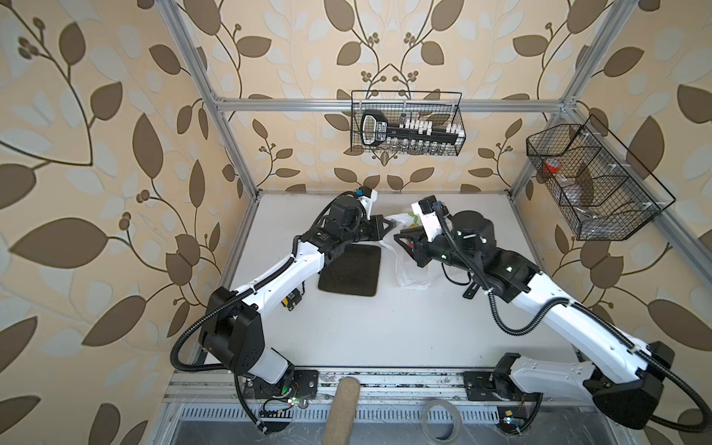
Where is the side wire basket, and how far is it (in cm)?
(606, 194), 73.8 cm
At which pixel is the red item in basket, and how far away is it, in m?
(551, 165), 0.895 m
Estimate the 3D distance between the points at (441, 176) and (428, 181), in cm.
6.1
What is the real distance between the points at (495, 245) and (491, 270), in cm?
5.2
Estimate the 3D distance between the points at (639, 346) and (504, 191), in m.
0.960
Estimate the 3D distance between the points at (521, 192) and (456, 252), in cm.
96.2
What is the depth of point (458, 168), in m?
1.167
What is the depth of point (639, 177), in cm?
68.4
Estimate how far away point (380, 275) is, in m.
0.973
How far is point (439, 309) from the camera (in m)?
0.888
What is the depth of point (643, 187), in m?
0.666
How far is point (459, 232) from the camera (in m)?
0.487
